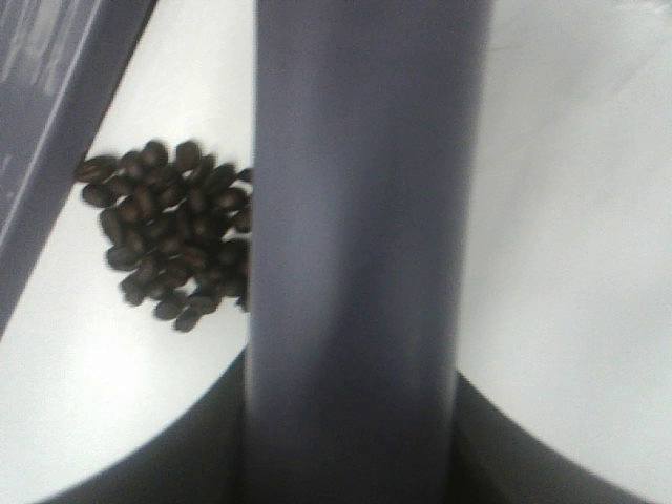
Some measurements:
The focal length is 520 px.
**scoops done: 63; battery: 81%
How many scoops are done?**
63 scoops

**How far is the spot at pixel (x=488, y=323) from where the picture was taken in m? A rough figure will do. Reply in plain English.**
Estimated at 0.17 m.

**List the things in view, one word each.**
Beans, bar, surface

**Say how far the spot at pixel (x=594, y=81) is from the point @ (x=362, y=242). Give it in m. A rough figure will do. Reply in plain English.**
It's about 0.11 m.

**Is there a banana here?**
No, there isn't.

**how far apart the spot at pixel (x=488, y=323) and the spot at pixel (x=126, y=311)
Give it in m. A rough figure will do. Reply in plain English.**
It comes to 0.12 m.

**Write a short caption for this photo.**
A cluster of dark brown beans on a white surface, partly hidden by a blurry grey bar.

**What's the depth of the point @ (x=362, y=242) in this frame in m? A rough figure will do. Reply in plain English.**
Roughly 0.08 m.

